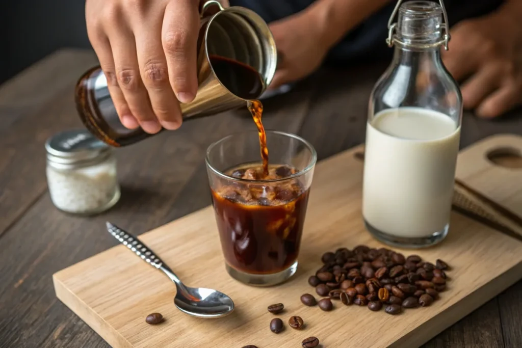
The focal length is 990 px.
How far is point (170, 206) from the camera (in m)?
0.87
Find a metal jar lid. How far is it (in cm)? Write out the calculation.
Location: (75, 149)
Endpoints: (45, 149), (110, 150)
Apparent span = sqrt((110 - 45)^2 + (150 - 149)^2) = 65 px
Physical span: about 5.5 cm
Depth = focal length * physical span / apparent span = 990 * 5.5 / 65 = 83.8 cm
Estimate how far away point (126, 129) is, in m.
0.79
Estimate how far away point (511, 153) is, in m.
0.93
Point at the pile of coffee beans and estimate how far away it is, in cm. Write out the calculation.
Location: (375, 279)
Endpoints: (308, 279), (447, 279)
Apparent span = 447 - 308 = 139 px
Physical span: about 10.3 cm
Depth = focal length * physical span / apparent span = 990 * 10.3 / 139 = 73.4 cm
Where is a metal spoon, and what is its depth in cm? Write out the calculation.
Location: (185, 293)
Endpoints: (106, 223), (223, 316)
Apparent span = sqrt((223 - 106)^2 + (316 - 223)^2) = 149 px
Physical span: about 10.8 cm
Depth = focal length * physical span / apparent span = 990 * 10.8 / 149 = 71.8 cm
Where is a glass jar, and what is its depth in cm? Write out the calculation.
Location: (81, 172)
Endpoints: (63, 132), (98, 212)
Apparent span = sqrt((98 - 63)^2 + (212 - 132)^2) = 87 px
Physical span: about 7.5 cm
Depth = focal length * physical span / apparent span = 990 * 7.5 / 87 = 85.3 cm
